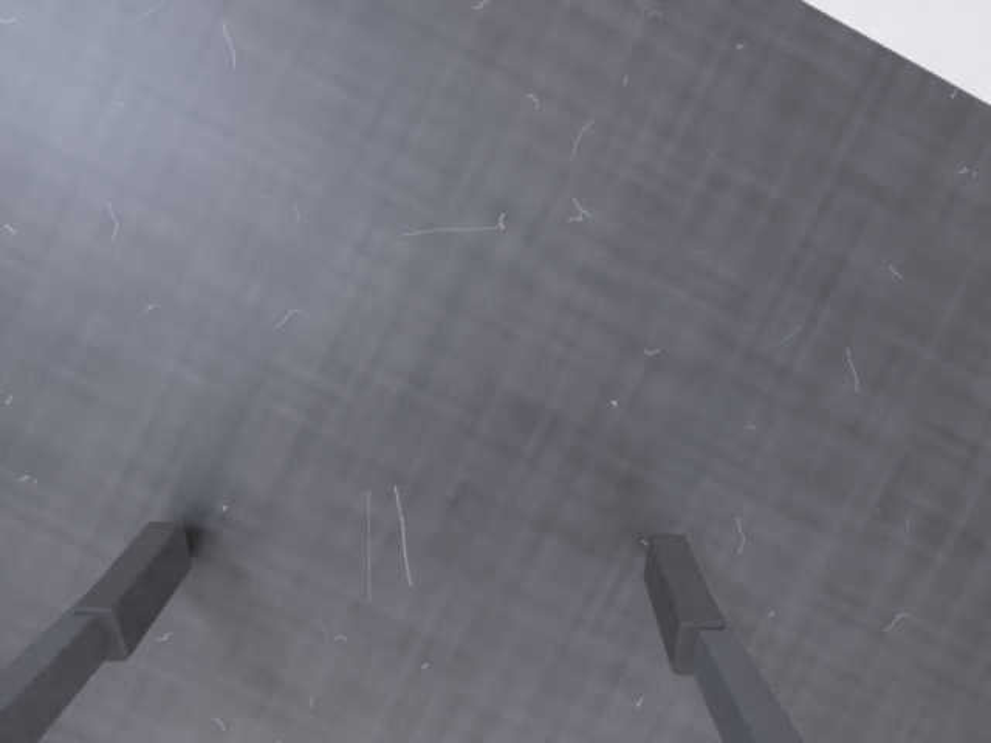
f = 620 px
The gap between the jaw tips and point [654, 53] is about 123 mm.
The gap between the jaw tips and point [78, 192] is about 108 mm.
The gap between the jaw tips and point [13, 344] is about 100 mm.
